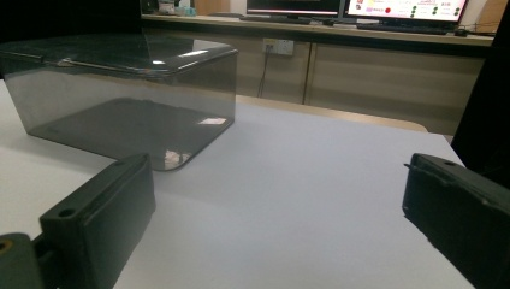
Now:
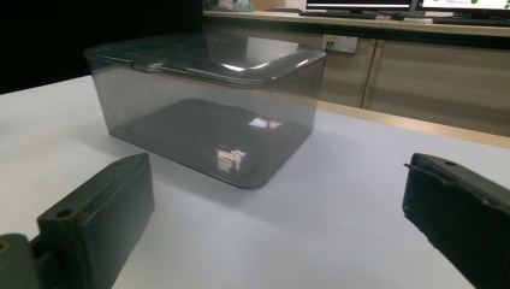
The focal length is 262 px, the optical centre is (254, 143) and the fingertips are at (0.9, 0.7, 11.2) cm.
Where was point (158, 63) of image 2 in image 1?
[68, 58]
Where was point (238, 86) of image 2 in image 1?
[144, 76]
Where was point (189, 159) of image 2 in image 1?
[113, 151]
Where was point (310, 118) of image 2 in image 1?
[231, 109]
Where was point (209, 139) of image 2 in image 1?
[132, 131]
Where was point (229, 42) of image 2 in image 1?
[158, 42]
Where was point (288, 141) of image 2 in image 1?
[205, 129]
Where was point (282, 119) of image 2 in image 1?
[195, 109]
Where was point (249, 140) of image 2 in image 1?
[164, 128]
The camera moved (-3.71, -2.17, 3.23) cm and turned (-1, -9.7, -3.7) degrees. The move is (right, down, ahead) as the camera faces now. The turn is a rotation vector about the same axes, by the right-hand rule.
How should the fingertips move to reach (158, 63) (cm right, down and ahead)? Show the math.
Same point in image 1: (68, 58)
Lens distortion: small
With the camera's turn undone = (68, 58) rotated by (1, 9.7, 3.7) degrees = (132, 52)
Disparity in x = 132 - 158 = -26 px
Pixels from centre = 132 - 254 = -122 px
Depth = (focal length · move right - pixels from centre · move ahead) / disparity = (262 · (-3.71) - (-122) · 3.23) / (-26) = (-972.02 - (-394.06)) / (-26) = -577.96 / (-26) = 22.2 cm
Right of the camera = (x - centre x) · depth / focal length = (158 - 254) · 22.2 / 262 = -8.1 cm
Down from the camera = (y - centre y) · depth / focal length = (63 - 143) · 22.2 / 262 = -6.8 cm
From the fingertips = (right, down, depth) - fingertips = (-8.1, -6.8, 22.2) - (0.9, 0.7, 11.2) = (-9.0, -7.5, 11.0) cm
Between the fingers? no
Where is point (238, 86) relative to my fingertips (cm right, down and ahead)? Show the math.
Same point in image 1: (144, 76)
Lens distortion: small
With the camera's turn undone = (144, 76) rotated by (1, 9.7, 3.7) degrees = (197, 69)
Disparity in x = 197 - 238 = -41 px
Pixels from centre = 197 - 254 = -57 px
Depth = (focal length · move right - pixels from centre · move ahead) / disparity = (262 · (-3.71) - (-57) · 3.23) / (-41) = (-972.02 - (-184.11)) / (-41) = -787.91 / (-41) = 19.2 cm
Right of the camera = (x - centre x) · depth / focal length = (238 - 254) · 19.2 / 262 = -1.2 cm
Down from the camera = (y - centre y) · depth / focal length = (86 - 143) · 19.2 / 262 = -4.2 cm
From the fingertips = (right, down, depth) - fingertips = (-1.2, -4.2, 19.2) - (0.9, 0.7, 11.2) = (-2.1, -4.9, 8.0) cm
Between the fingers? no
